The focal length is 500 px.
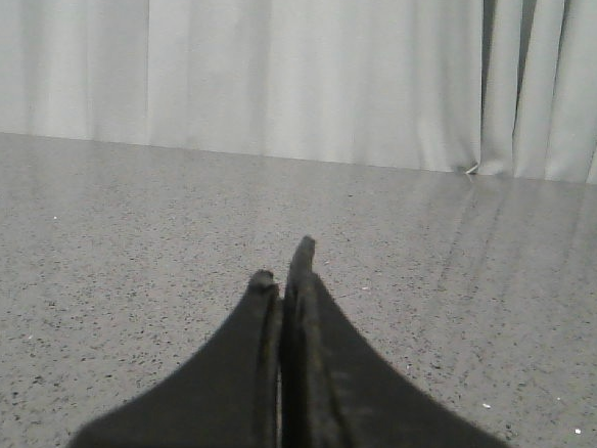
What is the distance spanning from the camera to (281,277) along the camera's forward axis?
1.288ft

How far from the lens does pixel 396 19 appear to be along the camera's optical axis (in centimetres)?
72.0

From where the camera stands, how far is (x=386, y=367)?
0.254ft

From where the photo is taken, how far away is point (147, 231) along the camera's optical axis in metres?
0.454

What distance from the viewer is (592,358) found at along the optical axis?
32.6cm

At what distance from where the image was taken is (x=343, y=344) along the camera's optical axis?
8.3cm

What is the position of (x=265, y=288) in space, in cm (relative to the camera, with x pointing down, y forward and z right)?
(1.4, 10.7, -0.7)

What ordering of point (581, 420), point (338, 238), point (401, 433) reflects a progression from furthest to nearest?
point (338, 238) → point (581, 420) → point (401, 433)

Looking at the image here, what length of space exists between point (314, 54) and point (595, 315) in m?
0.518

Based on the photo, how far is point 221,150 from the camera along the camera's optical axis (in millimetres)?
790

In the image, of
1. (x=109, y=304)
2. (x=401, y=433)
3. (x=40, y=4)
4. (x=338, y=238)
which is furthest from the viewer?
(x=40, y=4)

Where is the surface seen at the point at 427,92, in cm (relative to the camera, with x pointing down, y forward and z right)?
(-20.1, 76.0, 19.7)

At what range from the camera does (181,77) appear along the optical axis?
29.36 inches

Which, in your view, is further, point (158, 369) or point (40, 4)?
point (40, 4)

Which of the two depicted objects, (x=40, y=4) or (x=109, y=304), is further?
(x=40, y=4)

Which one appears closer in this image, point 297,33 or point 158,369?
point 158,369

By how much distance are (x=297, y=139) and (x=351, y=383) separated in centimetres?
73.2

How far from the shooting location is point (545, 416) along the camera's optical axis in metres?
0.269

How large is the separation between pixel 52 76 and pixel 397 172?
539mm

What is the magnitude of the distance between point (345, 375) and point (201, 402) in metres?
0.021

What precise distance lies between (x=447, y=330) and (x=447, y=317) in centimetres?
1.9

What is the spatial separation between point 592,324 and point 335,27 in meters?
0.530

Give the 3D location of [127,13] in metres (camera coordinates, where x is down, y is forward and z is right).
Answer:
(-0.304, 0.710, -0.248)
